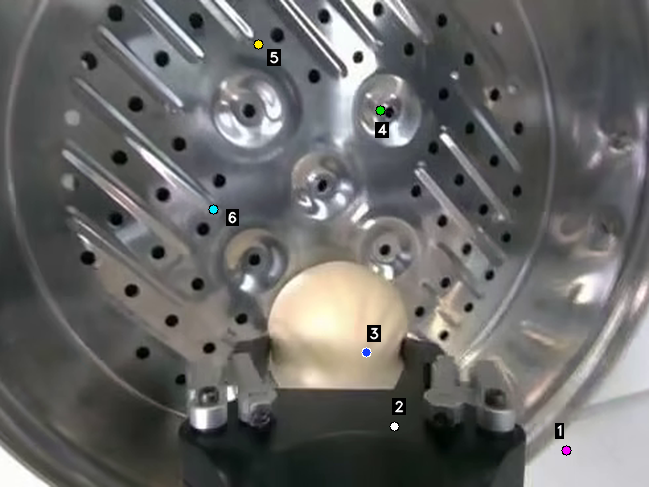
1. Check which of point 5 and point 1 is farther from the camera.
point 1
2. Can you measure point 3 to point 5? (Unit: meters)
0.163
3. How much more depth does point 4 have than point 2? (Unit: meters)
0.092
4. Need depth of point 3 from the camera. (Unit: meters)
0.224
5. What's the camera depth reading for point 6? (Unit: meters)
0.222
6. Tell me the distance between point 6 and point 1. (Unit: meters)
0.457
